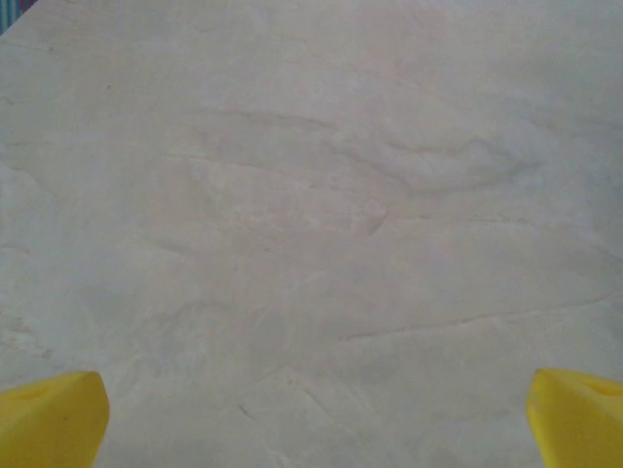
Q: Along the viewing direction, how far away is pixel (326, 82), in meters?
A: 0.232 m
Q: camera to pixel (186, 112) distance pls
Report lengths in meters.
A: 0.223 m
Q: What depth would a depth sensor at the camera report for pixel (425, 412), in meters?
A: 0.137 m
Q: Which of these two is further from the camera: pixel (105, 348), pixel (43, 234)?
A: pixel (43, 234)
